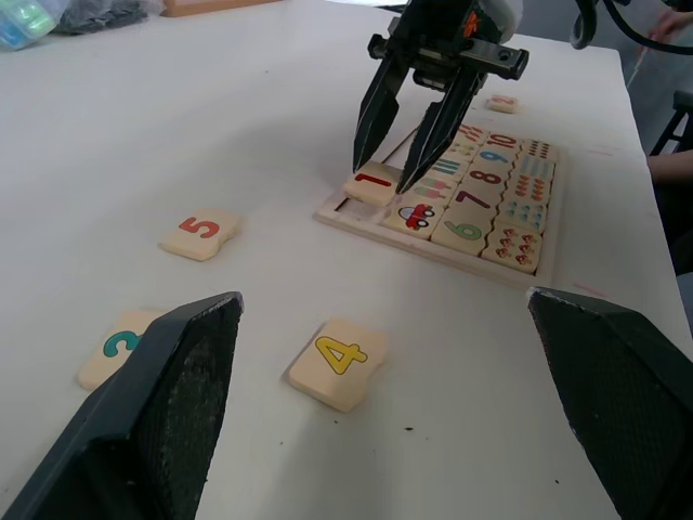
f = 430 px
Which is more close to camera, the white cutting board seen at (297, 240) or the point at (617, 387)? can't see any white cutting board
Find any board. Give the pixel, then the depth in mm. (455, 195), 265 millimeters
